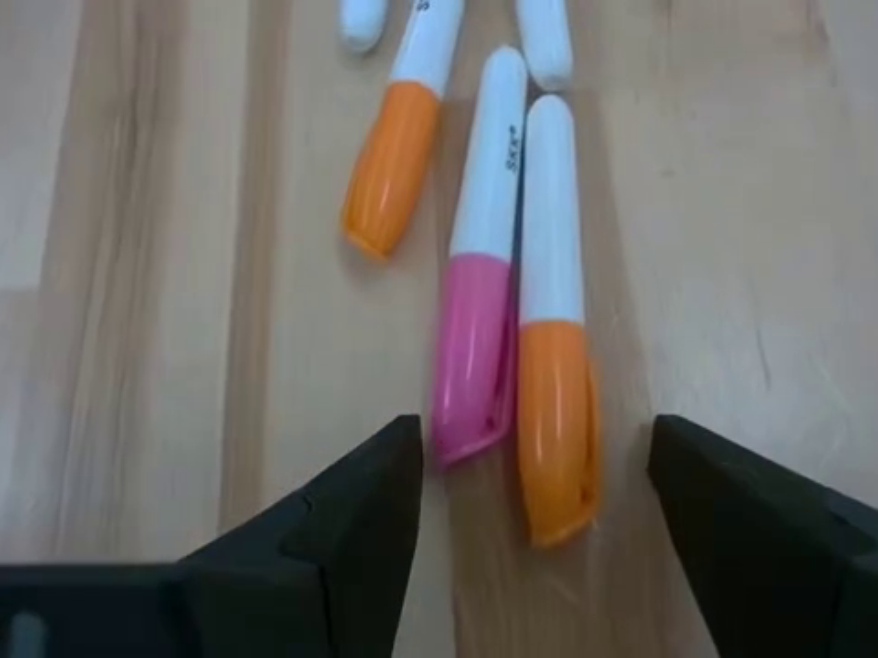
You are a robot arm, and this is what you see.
1. Sweeping a ruler's edge bottom-to-top across the picture, which object does it meet first, the orange-capped marker at (383, 192) or the pink-capped marker at (472, 412)?
The pink-capped marker.
2. In standard image coordinates, where y grows downward, which of the pink-capped marker at (472, 412) or the orange-capped marker at (383, 192) has the smaller y value?
The orange-capped marker.
